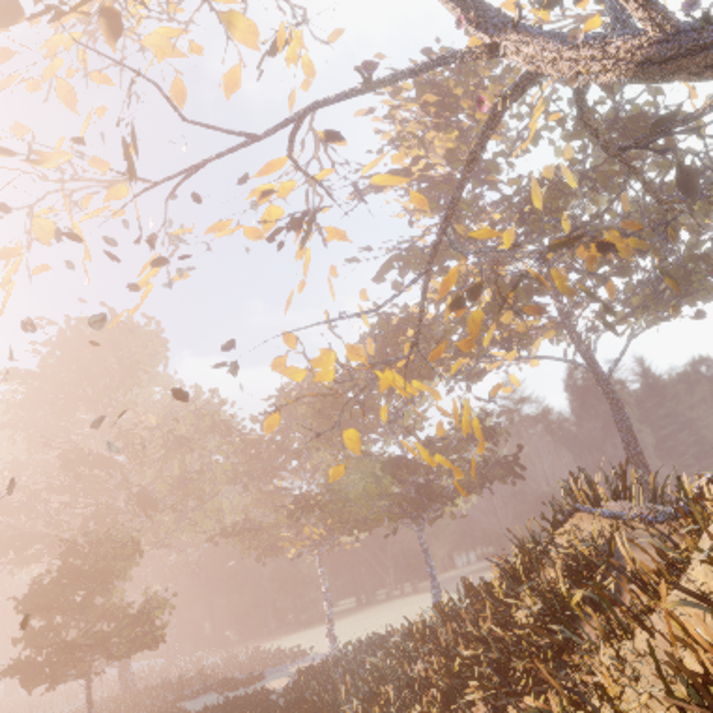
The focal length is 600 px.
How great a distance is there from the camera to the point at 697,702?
664 cm

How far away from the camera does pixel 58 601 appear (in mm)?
28105

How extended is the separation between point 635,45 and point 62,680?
114 feet

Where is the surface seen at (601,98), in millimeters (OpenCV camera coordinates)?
(15279, -16214, 34853)

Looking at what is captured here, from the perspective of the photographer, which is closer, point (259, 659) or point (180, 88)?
point (180, 88)

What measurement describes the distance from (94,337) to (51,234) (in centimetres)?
3732

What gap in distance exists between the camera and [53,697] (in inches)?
2559

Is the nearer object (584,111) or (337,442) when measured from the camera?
(584,111)

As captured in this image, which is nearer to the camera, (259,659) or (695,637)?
(695,637)

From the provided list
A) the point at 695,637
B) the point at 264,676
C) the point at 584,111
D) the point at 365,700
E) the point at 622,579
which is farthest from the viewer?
the point at 264,676

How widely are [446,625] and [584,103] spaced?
15.2m

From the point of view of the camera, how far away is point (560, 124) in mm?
29878

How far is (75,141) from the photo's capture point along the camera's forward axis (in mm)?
12290

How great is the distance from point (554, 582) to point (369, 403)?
28.3 meters

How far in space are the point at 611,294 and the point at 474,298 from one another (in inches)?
229

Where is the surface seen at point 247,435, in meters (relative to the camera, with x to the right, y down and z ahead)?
(-9.14, 6.10, 52.74)

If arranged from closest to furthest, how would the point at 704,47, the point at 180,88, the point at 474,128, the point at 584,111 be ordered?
the point at 704,47 < the point at 584,111 < the point at 180,88 < the point at 474,128

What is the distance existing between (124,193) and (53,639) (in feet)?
84.0

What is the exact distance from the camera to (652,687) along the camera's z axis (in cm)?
792

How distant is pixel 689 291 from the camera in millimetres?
32983

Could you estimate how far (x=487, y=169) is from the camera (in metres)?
35.3

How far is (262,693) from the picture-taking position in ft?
105

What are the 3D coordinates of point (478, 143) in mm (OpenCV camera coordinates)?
(2585, -4578, 12051)
